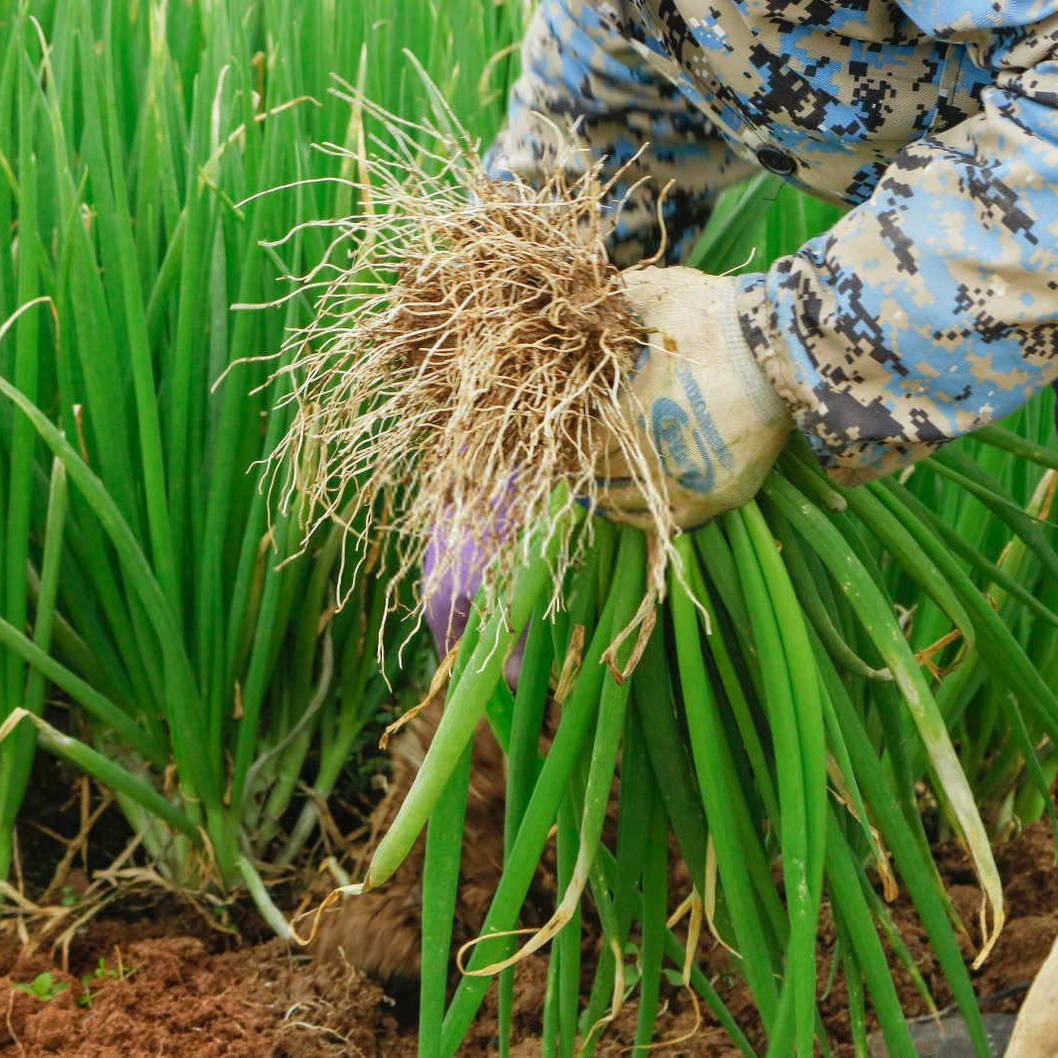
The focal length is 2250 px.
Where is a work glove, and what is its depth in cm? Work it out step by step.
Location: (695, 404)
Edges: (692, 270), (695, 524)
Size in the image = √((695 − 692)² + (524 − 270)²) = 254 px
True size ≈ 11.5 cm
Depth = focal length × true size / size in the image = 2250 × 11.5 / 254 = 101.9 cm
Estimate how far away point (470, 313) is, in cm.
103.8
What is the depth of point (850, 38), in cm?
101.7
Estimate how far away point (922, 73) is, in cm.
102.2
